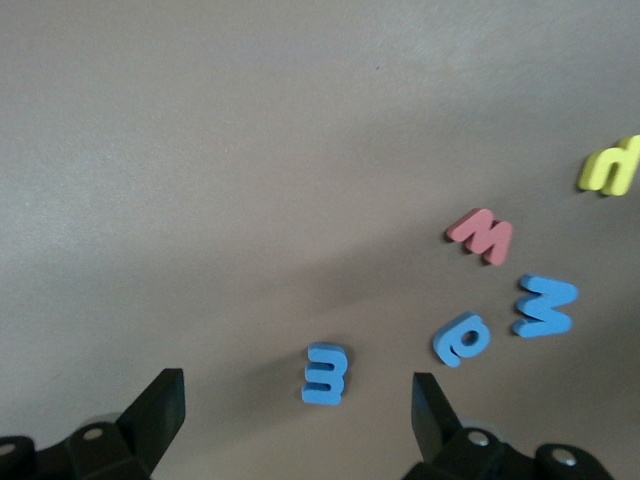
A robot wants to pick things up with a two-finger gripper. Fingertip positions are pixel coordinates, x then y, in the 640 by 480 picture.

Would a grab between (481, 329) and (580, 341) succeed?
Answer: No

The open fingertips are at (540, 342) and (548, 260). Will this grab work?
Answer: Yes

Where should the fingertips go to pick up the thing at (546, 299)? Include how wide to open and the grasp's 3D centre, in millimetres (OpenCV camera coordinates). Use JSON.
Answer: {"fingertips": [[519, 368], [565, 239]], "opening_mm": 85, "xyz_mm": [134, 38, 236]}

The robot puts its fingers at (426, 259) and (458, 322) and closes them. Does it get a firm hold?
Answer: No

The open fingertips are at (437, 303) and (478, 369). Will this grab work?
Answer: Yes

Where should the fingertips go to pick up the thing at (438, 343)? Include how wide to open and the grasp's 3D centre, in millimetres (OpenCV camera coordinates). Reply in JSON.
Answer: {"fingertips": [[441, 308], [475, 365]], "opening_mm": 46, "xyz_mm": [83, 57, 237]}

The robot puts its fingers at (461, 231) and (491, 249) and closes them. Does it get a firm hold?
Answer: No

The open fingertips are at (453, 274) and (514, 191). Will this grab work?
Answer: Yes

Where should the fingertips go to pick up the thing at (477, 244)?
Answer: [[444, 276], [522, 188]]

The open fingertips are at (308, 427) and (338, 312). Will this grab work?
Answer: Yes

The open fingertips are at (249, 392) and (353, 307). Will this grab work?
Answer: No

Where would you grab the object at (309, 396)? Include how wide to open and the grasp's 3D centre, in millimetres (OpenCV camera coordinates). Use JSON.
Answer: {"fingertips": [[286, 368], [360, 375]], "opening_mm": 46, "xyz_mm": [0, 78, 237]}

